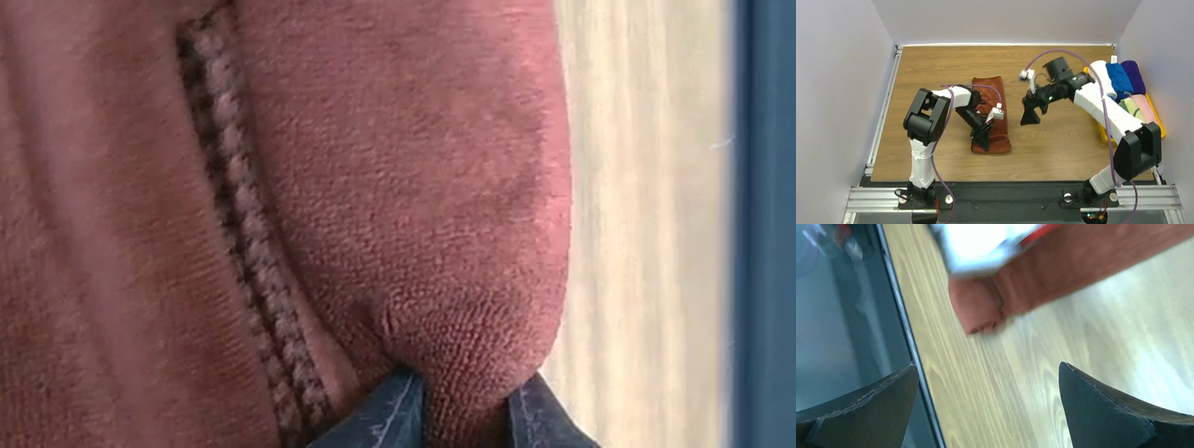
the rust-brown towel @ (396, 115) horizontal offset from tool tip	Left by 0.4 inches.
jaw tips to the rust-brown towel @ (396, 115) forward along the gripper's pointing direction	0.6 inches.
